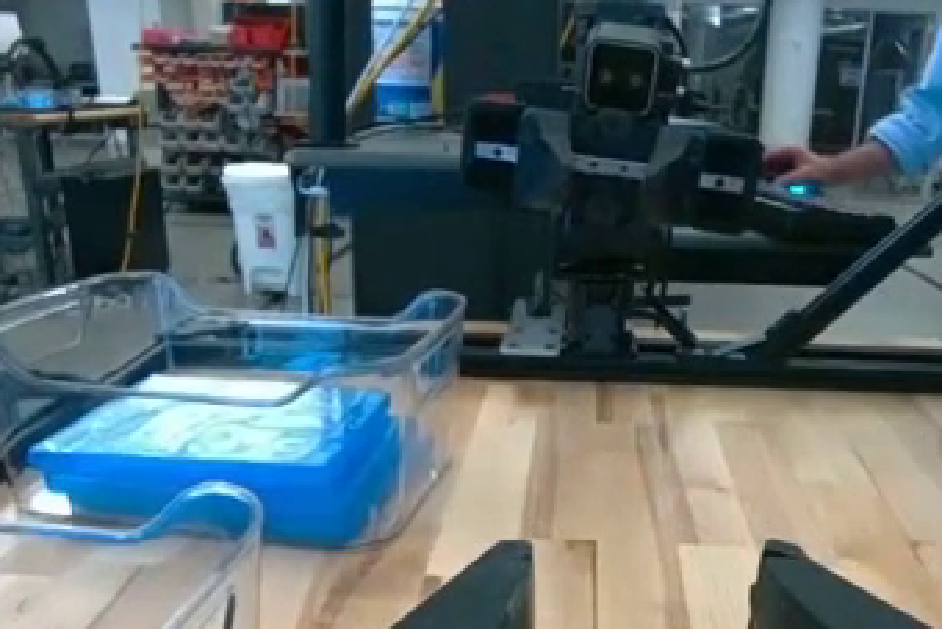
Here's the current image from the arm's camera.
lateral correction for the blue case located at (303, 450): Left
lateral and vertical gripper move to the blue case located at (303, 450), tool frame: 0.14 meters to the left, 0.10 meters down
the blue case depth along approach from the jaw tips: 0.31 meters
